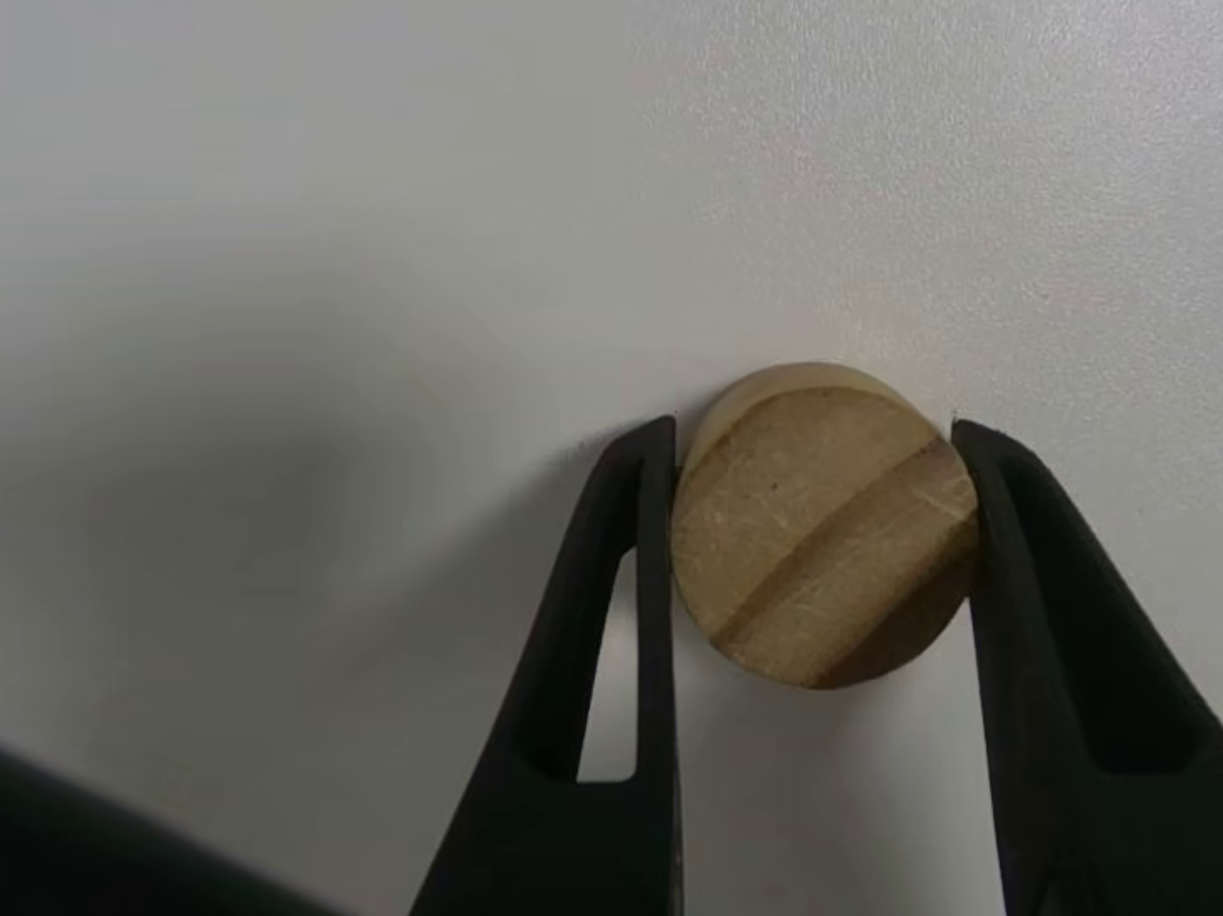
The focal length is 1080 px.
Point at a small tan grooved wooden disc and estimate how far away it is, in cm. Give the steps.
Location: (828, 502)
Opposite edges: (782, 682), (869, 377)
Apparent size = √((869 - 782)² + (682 - 377)²) = 317 px
True size ≈ 3.3 cm
Depth = focal length × true size / apparent size = 1080 × 3.3 / 317 = 11.2 cm
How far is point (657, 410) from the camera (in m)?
0.128
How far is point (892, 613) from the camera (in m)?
0.112
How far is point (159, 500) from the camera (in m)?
0.128
